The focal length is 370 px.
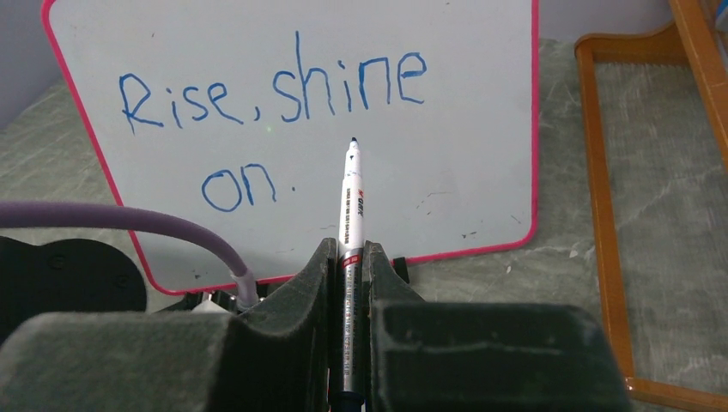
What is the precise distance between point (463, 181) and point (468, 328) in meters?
0.347

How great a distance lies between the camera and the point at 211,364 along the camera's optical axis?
3.5 centimetres

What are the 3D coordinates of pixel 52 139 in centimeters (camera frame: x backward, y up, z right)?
(-60.5, 10.6, -52.2)

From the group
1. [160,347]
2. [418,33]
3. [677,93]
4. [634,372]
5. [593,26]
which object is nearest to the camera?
[160,347]

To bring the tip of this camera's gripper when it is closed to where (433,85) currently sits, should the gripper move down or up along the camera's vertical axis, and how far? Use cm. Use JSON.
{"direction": "up", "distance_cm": 12.6}

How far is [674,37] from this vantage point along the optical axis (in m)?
0.518

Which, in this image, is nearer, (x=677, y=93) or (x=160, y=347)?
(x=160, y=347)

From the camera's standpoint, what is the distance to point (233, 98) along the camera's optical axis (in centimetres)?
33.6

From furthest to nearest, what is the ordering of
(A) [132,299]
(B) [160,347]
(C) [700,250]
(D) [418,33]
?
(C) [700,250] → (D) [418,33] → (A) [132,299] → (B) [160,347]

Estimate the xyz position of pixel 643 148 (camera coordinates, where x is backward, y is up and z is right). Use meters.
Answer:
(-0.474, 0.071, 0.350)

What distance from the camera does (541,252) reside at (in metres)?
0.416

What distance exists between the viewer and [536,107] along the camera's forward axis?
345mm

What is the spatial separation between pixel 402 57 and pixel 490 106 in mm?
93

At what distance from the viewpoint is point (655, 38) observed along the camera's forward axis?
0.525m

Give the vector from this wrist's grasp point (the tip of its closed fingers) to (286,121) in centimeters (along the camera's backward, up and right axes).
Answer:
(-19.5, 9.5, -7.3)

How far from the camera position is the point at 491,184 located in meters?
0.371

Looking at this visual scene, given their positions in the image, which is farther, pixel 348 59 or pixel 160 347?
pixel 348 59

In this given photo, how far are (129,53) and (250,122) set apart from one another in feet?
0.379

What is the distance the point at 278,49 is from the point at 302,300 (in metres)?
0.289

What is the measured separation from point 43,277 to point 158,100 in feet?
0.755

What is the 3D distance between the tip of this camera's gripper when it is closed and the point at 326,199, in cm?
22.7

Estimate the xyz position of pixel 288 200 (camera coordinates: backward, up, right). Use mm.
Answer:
(-371, 4, -83)

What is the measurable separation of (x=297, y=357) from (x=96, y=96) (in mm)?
379

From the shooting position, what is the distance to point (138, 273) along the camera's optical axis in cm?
18.2

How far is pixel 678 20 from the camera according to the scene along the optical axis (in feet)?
1.225

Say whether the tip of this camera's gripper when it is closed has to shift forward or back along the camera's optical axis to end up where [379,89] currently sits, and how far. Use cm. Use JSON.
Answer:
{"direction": "forward", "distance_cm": 18.7}
